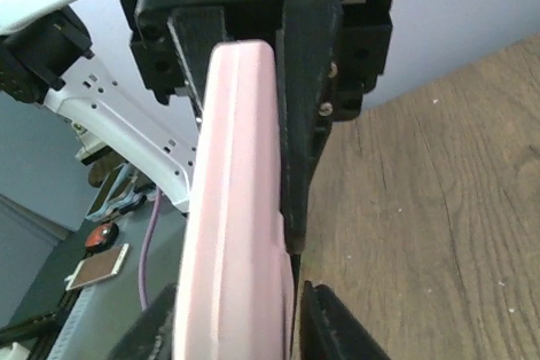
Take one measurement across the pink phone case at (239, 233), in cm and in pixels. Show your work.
Real size: about 1.6 cm
Edge pixels: (187, 230), (282, 236)
Size in pixels = sqrt((282 - 187)^2 + (236 - 230)^2) = 95 px
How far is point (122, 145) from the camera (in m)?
0.47
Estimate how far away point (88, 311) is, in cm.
79.4
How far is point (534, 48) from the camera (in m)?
0.57
